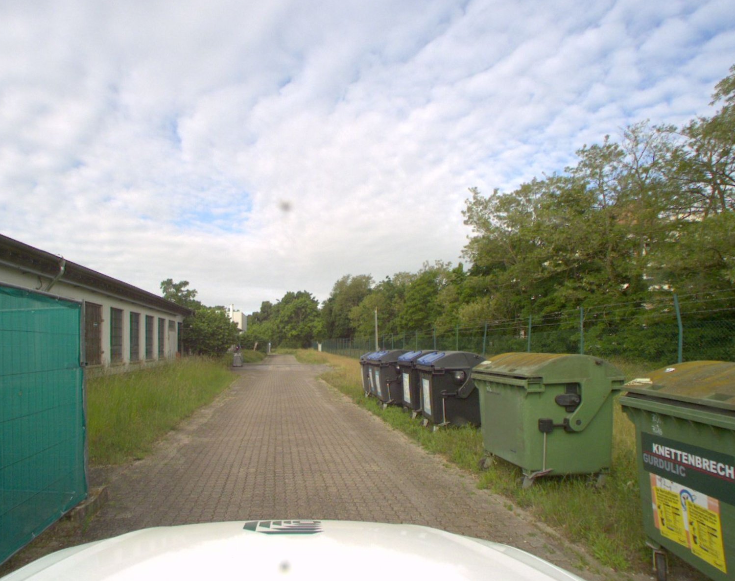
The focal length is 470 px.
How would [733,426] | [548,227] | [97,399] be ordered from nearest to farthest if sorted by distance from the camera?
[733,426]
[97,399]
[548,227]

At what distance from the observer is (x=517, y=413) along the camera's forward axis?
5190 millimetres

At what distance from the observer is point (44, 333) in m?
3.28

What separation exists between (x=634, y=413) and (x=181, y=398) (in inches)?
385

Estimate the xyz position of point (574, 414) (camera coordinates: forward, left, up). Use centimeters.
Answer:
(510, -198, -124)

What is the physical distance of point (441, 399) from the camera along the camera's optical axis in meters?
8.16

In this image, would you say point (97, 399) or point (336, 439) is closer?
point (97, 399)

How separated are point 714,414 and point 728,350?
1060 inches

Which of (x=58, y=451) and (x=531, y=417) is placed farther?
(x=531, y=417)

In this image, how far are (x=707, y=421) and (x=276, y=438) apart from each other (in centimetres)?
620

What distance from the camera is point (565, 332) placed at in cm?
3646

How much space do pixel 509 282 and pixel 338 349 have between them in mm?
30369

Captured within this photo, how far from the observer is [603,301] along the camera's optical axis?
115 feet

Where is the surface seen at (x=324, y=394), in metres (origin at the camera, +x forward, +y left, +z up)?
(16.26, 1.57, -3.58)

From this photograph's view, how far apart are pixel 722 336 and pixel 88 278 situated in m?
28.9

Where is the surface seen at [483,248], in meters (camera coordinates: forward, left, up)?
(42.50, -9.00, 3.22)

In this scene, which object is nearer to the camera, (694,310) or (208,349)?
(694,310)

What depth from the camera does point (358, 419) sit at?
1027 centimetres

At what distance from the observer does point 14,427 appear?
9.09 ft

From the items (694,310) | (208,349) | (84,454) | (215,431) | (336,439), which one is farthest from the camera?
(208,349)

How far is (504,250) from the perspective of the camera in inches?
1728

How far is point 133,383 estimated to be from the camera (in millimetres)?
8311

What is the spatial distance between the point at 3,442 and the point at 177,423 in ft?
20.7
